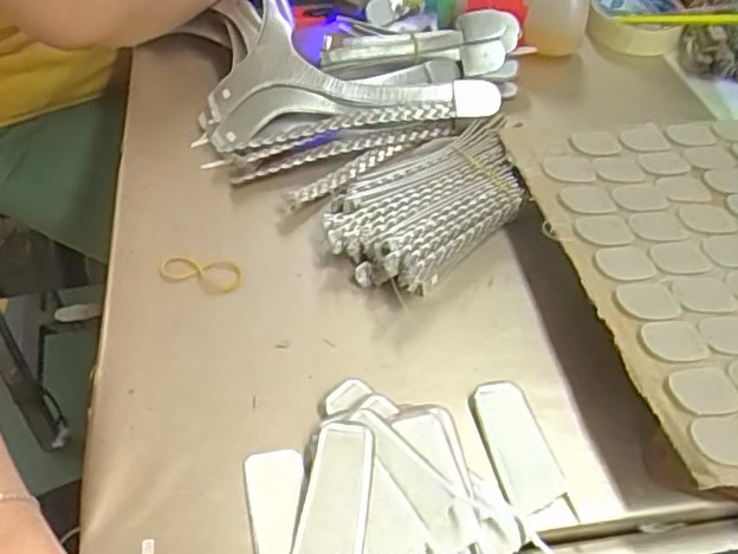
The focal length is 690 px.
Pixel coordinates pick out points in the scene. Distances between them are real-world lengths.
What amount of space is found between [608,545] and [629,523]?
0.016m

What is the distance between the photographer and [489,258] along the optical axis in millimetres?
442

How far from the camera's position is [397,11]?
2.076 feet

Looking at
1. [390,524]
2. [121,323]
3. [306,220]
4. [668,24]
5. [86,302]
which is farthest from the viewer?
[86,302]

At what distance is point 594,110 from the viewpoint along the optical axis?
580 mm

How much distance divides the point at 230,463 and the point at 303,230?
16.7 centimetres

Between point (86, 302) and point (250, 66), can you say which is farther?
point (86, 302)

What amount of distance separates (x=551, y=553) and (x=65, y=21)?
449mm

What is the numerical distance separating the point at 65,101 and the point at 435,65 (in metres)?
0.375

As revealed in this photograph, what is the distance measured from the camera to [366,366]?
384 mm

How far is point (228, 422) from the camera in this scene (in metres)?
0.356

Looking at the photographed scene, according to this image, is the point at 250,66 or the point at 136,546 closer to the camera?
the point at 136,546

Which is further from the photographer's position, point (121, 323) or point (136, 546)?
point (121, 323)

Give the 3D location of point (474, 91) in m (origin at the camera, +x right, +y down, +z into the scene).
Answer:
(0.076, -0.133, 0.495)

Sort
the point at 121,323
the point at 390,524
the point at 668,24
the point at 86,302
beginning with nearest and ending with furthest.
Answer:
the point at 390,524 < the point at 121,323 < the point at 668,24 < the point at 86,302

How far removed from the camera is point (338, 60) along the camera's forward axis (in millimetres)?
545

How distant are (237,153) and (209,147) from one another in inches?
1.08

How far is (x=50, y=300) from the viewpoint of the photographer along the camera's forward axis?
1152 millimetres

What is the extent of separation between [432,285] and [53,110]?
1.527 ft

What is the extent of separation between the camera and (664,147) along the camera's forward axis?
0.489 metres

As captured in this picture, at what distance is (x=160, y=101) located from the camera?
0.527m

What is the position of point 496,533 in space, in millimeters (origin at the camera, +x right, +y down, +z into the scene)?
(60, 120, 324)

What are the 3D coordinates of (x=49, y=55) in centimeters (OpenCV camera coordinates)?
(-29.4, -20.4, 63.4)
